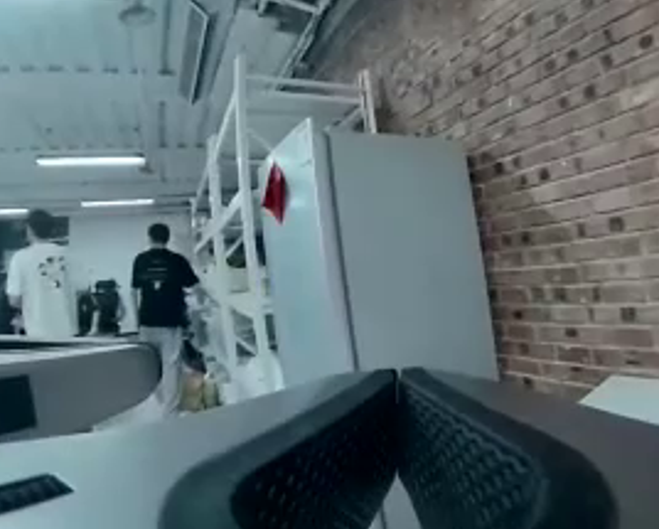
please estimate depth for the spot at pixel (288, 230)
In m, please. Around 1.093 metres
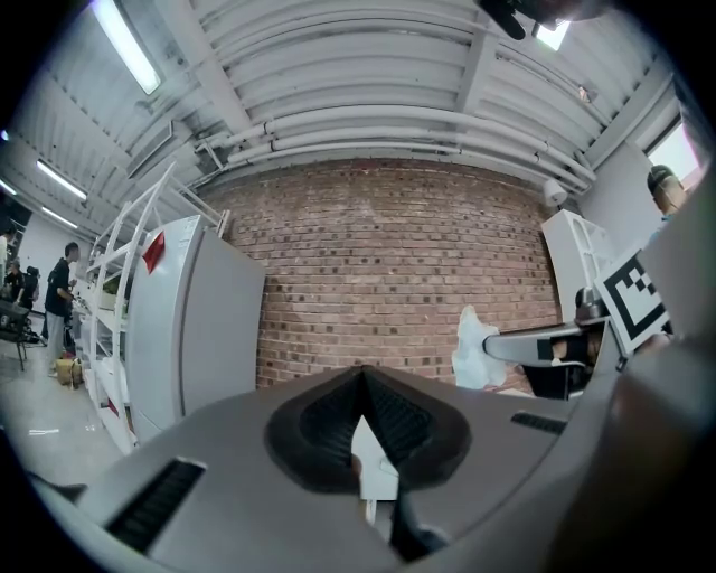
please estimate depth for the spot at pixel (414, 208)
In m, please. Around 1.142 metres
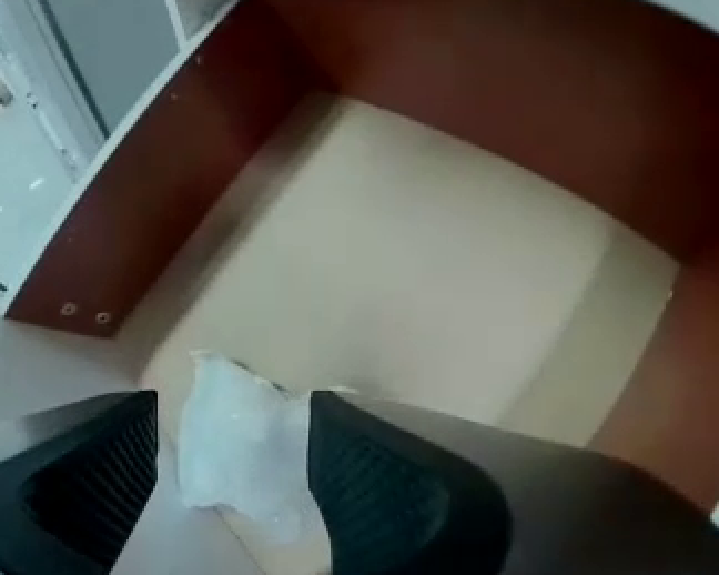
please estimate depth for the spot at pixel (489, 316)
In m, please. Around 0.207 metres
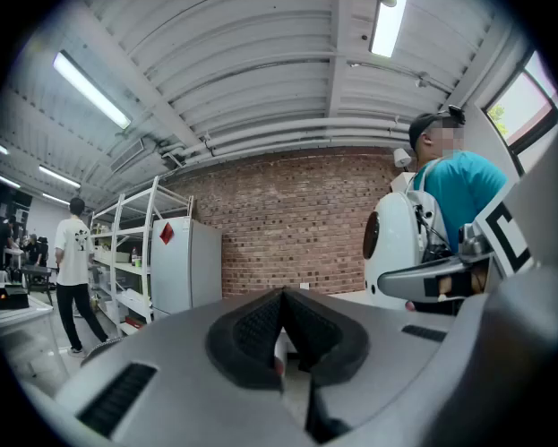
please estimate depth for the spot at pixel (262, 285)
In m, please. Around 1.426 metres
